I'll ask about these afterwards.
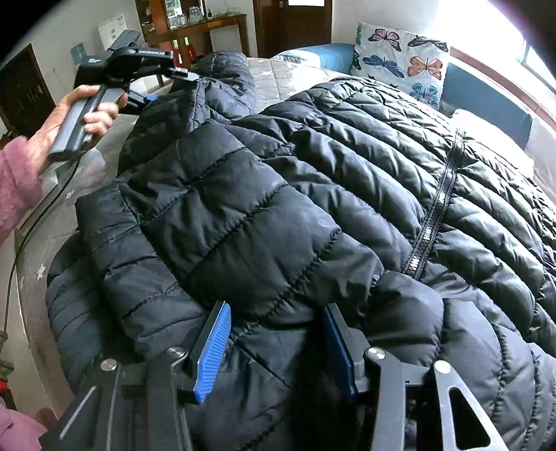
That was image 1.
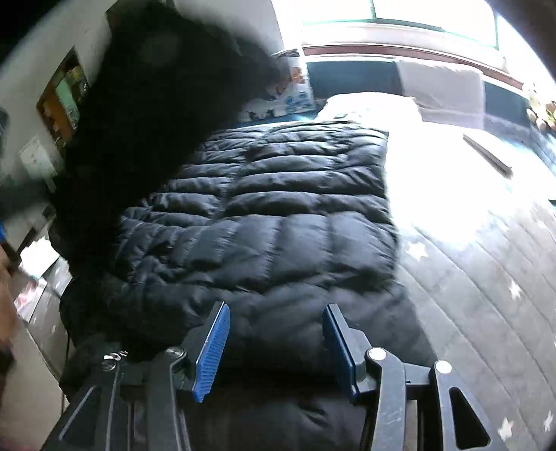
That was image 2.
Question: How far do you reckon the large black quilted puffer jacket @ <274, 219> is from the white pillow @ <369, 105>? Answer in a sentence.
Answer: The straight-line distance between the large black quilted puffer jacket @ <274, 219> and the white pillow @ <369, 105> is 1.039 m.

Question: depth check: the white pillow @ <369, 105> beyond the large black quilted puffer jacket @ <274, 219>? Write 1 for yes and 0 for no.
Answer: 1

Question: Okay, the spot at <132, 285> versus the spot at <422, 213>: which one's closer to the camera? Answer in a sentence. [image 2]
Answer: The nearer to the camera, of the spot at <132, 285> and the spot at <422, 213>, is the spot at <132, 285>.

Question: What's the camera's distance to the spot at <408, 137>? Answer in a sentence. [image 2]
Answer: The spot at <408, 137> lies at roughly 0.383 m from the camera.

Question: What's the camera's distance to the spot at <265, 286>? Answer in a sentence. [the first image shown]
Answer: The spot at <265, 286> appears at a camera distance of 0.113 m.

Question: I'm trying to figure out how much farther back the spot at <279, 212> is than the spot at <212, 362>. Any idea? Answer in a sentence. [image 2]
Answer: Behind the spot at <212, 362>, at a greater camera distance, sits the spot at <279, 212>, by 0.174 m.

